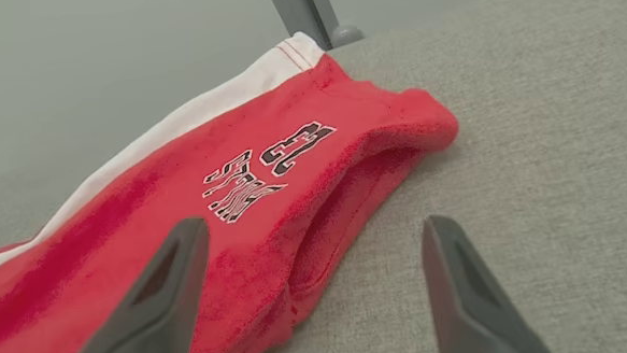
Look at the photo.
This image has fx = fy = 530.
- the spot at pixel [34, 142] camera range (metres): 0.805
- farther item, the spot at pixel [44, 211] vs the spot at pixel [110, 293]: spot at pixel [44, 211]
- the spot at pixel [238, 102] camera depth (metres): 0.285
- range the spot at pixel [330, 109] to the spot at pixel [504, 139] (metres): 0.074
